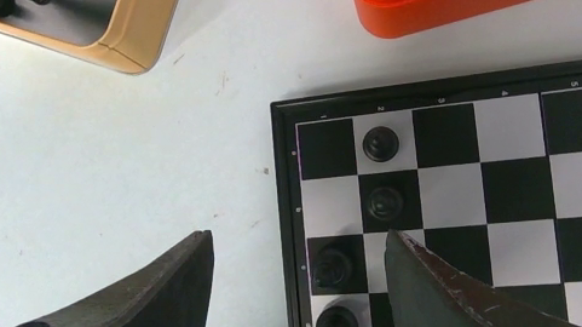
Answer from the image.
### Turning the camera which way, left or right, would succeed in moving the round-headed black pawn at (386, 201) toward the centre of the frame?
Right.

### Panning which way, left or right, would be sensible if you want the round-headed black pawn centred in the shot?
Right.

